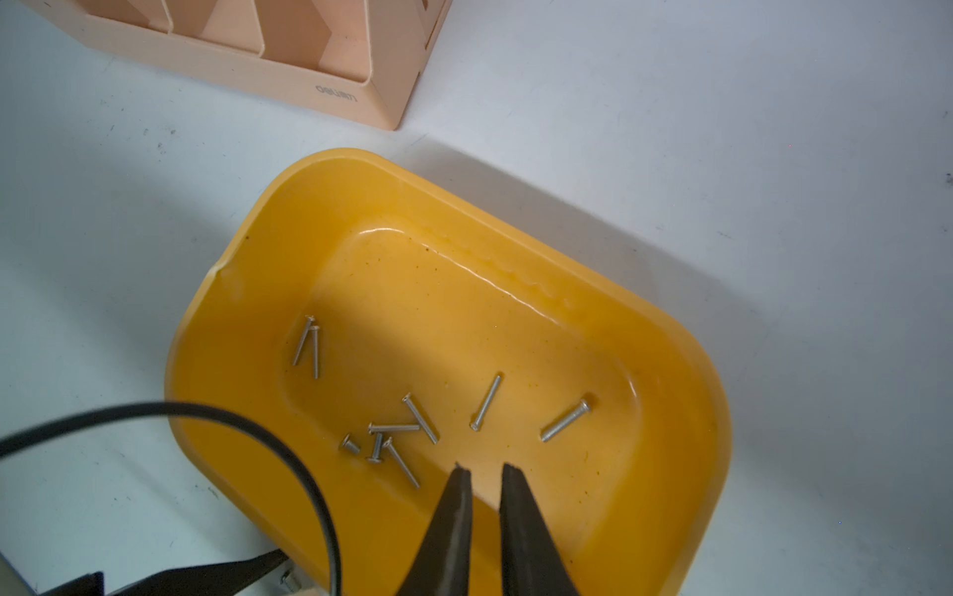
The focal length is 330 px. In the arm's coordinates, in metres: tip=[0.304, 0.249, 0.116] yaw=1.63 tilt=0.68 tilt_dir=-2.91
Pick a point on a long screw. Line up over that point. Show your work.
Long screw: at (484, 406)
Spot straight below the gripper: (503, 426)
Error right in the image ~ -0.011 m
Error up in the image ~ 0.011 m
Image right, in the arm's axes = (cos(yaw), sin(yaw)) = (cos(1.63), sin(1.63)) = (-0.059, 0.998)
Image up, in the arm's axes = (-sin(yaw), cos(yaw)) = (-0.998, -0.059)
Move = error right * image right + error up * image up = -0.011 * (-0.059, 0.998) + 0.011 * (-0.998, -0.059) = (-0.010, -0.012) m
Target = tip + move = (0.304, 0.249) + (-0.010, -0.012) = (0.294, 0.237) m
Length of the move = sqrt((-0.010)**2 + (-0.012)**2) = 0.016 m
Lined up to begin with (within 0.02 m)? 0.016 < 0.02, so yes
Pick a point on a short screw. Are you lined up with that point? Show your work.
Short screw: at (551, 431)
Spot straight below the gripper: (503, 426)
Error right in the image ~ 0.027 m
Error up in the image ~ -0.002 m
Image right, in the arm's axes = (cos(yaw), sin(yaw)) = (cos(1.63), sin(1.63)) = (-0.059, 0.998)
Image up, in the arm's axes = (-sin(yaw), cos(yaw)) = (-0.998, -0.059)
Move = error right * image right + error up * image up = 0.027 * (-0.059, 0.998) + (-0.002) * (-0.998, -0.059) = (0.000, 0.027) m
Target = tip + move = (0.304, 0.249) + (0.000, 0.027) = (0.304, 0.276) m
Length of the move = sqrt(0.000**2 + 0.027**2) = 0.027 m
Lined up (within 0.02 m)? 0.027 >= 0.02, so no
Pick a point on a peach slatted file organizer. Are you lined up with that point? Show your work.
Peach slatted file organizer: at (335, 56)
Spot straight below the gripper: (503, 426)
Error right in the image ~ -0.130 m
Error up in the image ~ 0.254 m
Image right, in the arm's axes = (cos(yaw), sin(yaw)) = (cos(1.63), sin(1.63)) = (-0.059, 0.998)
Image up, in the arm's axes = (-sin(yaw), cos(yaw)) = (-0.998, -0.059)
Move = error right * image right + error up * image up = -0.130 * (-0.059, 0.998) + 0.254 * (-0.998, -0.059) = (-0.246, -0.145) m
Target = tip + move = (0.304, 0.249) + (-0.246, -0.145) = (0.058, 0.104) m
Length of the move = sqrt((-0.246)**2 + (-0.145)**2) = 0.286 m
Lined up (within 0.02 m)? 0.286 >= 0.02, so no
